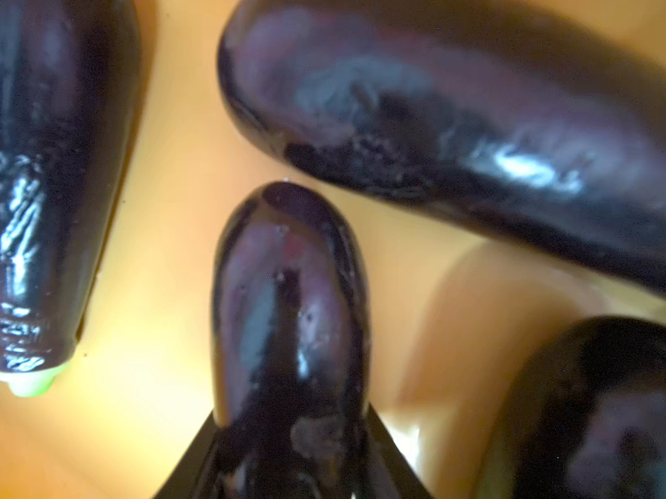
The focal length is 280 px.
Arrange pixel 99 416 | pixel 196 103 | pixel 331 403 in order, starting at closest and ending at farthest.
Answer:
1. pixel 331 403
2. pixel 196 103
3. pixel 99 416

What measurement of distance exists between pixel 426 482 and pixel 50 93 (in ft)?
0.520

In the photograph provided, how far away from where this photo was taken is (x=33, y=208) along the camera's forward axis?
0.236ft

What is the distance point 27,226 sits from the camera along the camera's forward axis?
73 millimetres

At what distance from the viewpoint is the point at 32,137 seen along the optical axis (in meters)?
0.066

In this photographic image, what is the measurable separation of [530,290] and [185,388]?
12.6 centimetres

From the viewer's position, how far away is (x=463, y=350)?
9.3 cm

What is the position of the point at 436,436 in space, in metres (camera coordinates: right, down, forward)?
(0.033, 0.057, 0.098)

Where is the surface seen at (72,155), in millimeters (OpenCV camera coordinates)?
(-78, -26, 73)

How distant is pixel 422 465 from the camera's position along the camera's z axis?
0.099 metres

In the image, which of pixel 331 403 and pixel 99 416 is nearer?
pixel 331 403

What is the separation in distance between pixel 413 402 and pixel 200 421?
0.085 metres

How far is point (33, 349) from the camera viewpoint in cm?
8.9

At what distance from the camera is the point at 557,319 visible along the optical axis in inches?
3.46

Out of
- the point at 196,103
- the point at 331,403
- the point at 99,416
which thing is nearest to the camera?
the point at 331,403

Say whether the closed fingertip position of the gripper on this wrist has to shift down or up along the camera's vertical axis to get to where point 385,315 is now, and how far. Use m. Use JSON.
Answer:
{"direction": "up", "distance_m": 0.030}

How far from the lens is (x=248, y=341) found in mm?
58

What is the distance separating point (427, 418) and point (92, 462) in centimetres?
15.4

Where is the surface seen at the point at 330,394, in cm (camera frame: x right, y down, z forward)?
(-0.1, 2.9, 6.1)

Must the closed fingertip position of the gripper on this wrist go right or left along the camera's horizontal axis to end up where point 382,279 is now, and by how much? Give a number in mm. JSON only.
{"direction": "right", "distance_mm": 28}

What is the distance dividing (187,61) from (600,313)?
0.462ft

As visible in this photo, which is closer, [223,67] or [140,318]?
[223,67]

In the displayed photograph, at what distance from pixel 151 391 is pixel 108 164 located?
0.089 metres

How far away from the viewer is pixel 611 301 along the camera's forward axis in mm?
85

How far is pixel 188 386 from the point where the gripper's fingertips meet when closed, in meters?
0.049

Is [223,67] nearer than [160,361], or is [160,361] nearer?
[223,67]

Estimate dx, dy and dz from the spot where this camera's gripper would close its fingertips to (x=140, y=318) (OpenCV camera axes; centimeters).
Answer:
(-6.8, -2.3, 1.3)
